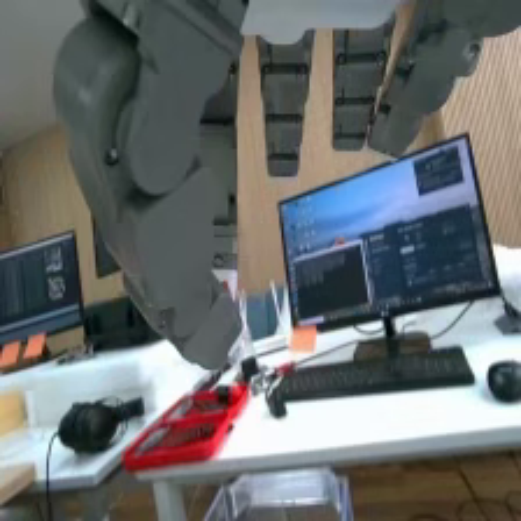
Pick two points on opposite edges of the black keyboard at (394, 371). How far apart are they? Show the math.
Real size ~ 43.5 cm
Edge pixels: (281, 382), (469, 365)
Size in the image = sqrt((469 - 281)**2 + (382 - 365)**2) = 189 px
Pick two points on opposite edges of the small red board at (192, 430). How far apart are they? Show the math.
Real size ~ 26.7 cm
Edge pixels: (149, 469), (241, 387)
Size in the image = sqrt((241 - 149)**2 + (469 - 387)**2) = 123 px
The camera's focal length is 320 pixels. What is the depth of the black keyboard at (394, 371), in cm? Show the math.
Depth = focal length * real size / size in the image = 320 * 43.5 / 189 = 73.7 cm
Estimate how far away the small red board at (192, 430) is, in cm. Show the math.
Depth = focal length * real size / size in the image = 320 * 26.7 / 123 = 69.5 cm
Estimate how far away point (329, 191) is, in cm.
98.2
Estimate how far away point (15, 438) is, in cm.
106.3
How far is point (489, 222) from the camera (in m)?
2.116
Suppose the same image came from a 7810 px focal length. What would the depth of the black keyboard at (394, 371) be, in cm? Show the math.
Depth = focal length * real size / size in the image = 7810 * 43.5 / 189 = 1797.5 cm
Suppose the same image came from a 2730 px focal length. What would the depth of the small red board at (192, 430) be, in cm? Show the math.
Depth = focal length * real size / size in the image = 2730 * 26.7 / 123 = 592.6 cm
